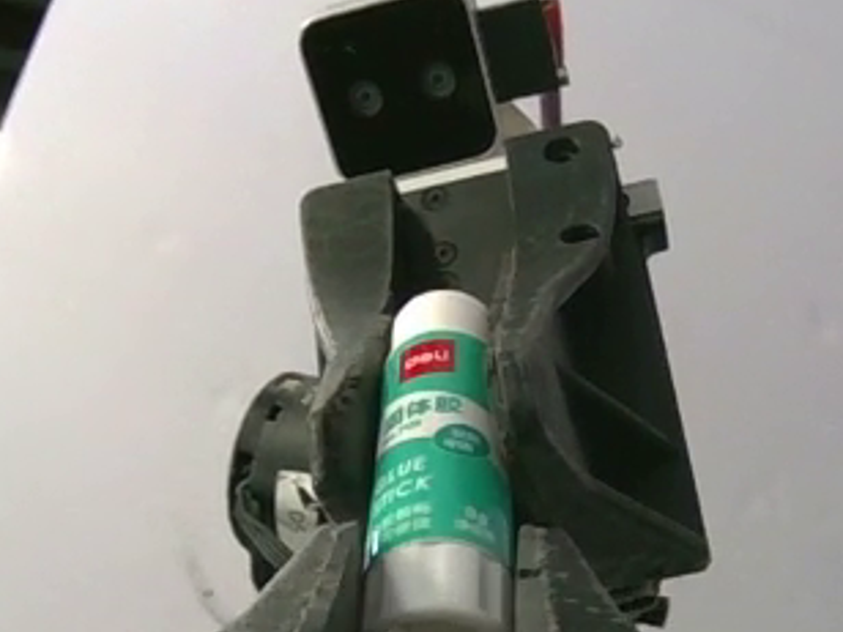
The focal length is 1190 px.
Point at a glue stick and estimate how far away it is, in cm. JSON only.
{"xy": [436, 616], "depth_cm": 13.5}
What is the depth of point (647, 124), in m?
0.678
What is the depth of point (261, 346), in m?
0.766
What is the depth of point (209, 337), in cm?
77.5
